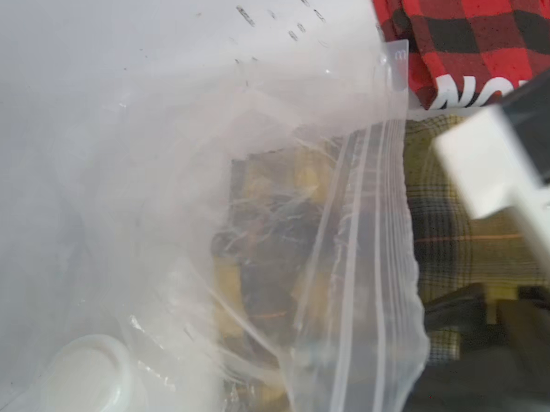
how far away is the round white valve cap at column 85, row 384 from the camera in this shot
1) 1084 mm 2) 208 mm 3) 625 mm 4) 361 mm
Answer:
2
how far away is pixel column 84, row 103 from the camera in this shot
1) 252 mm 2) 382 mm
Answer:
1
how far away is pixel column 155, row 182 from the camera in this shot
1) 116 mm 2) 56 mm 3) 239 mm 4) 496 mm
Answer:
3
